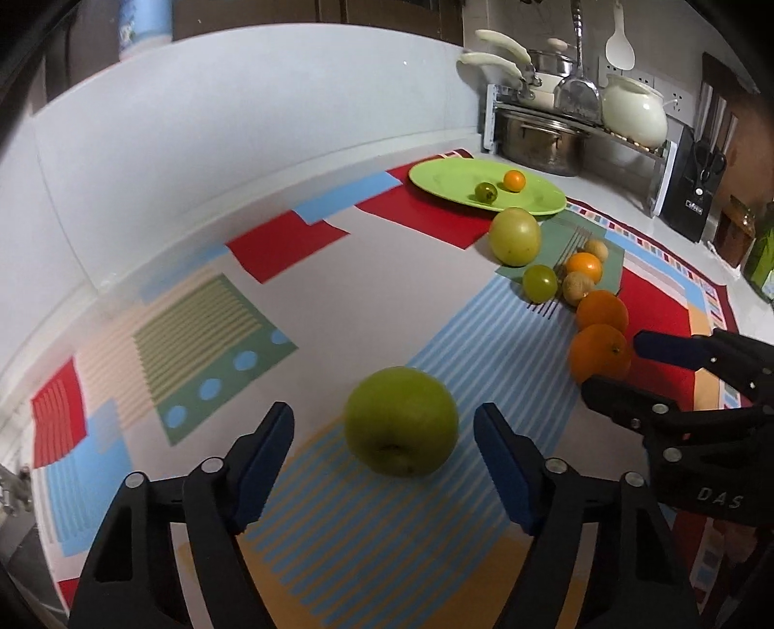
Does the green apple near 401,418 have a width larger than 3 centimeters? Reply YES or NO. YES
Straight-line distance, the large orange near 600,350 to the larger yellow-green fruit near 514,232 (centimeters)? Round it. Roughly 12 centimeters in a straight line.
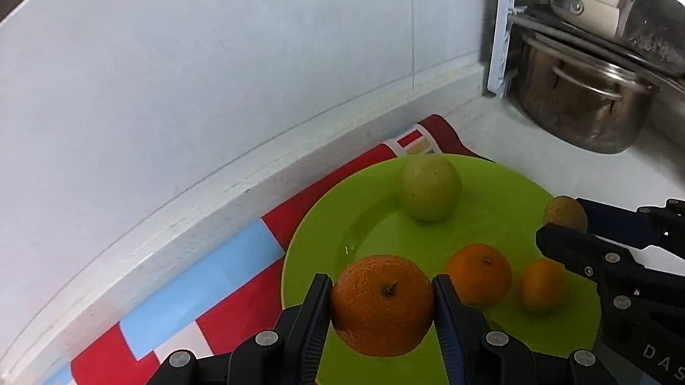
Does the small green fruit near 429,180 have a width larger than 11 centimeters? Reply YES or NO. NO
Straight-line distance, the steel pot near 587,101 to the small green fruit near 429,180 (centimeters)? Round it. Roughly 22 centimeters in a straight line.
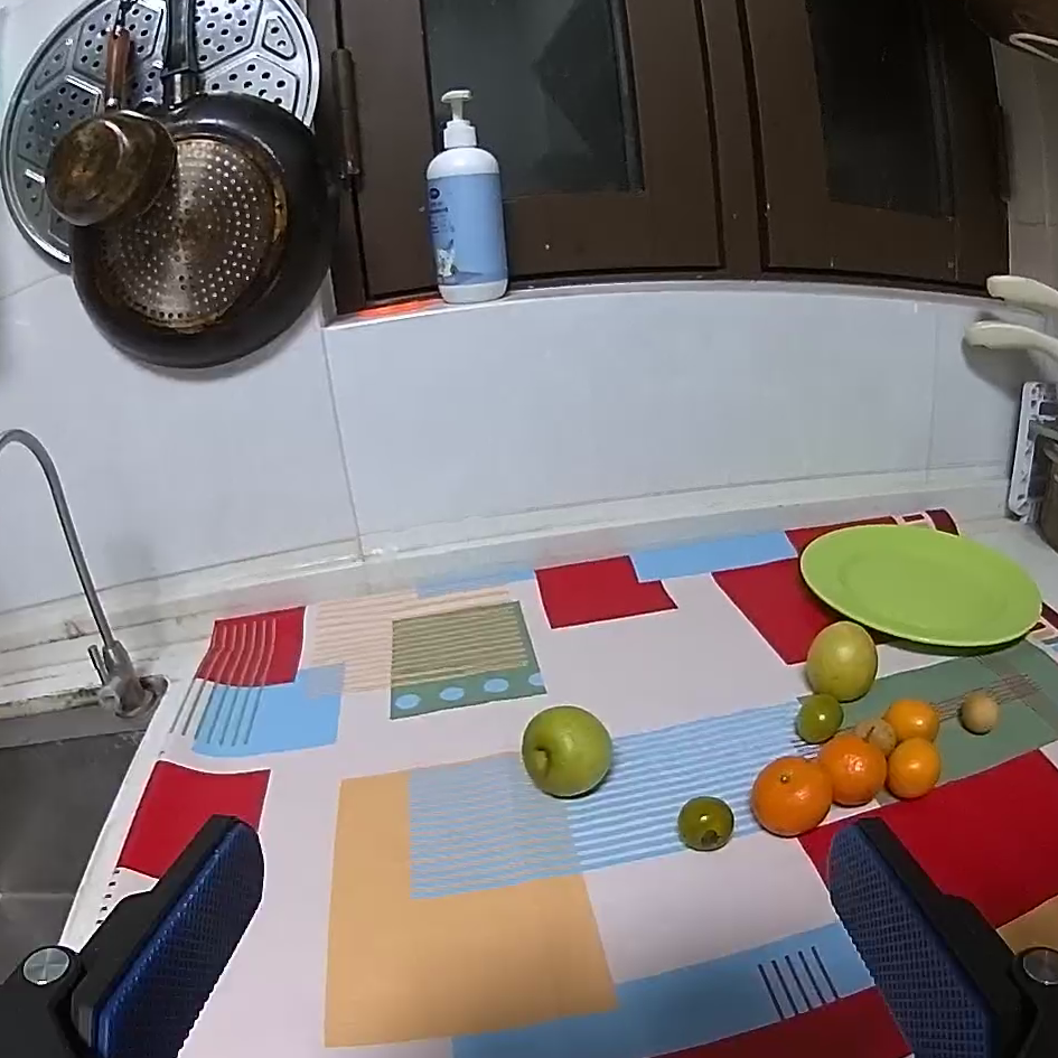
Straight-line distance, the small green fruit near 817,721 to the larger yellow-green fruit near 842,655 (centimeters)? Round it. Roughly 5 centimeters in a straight line.
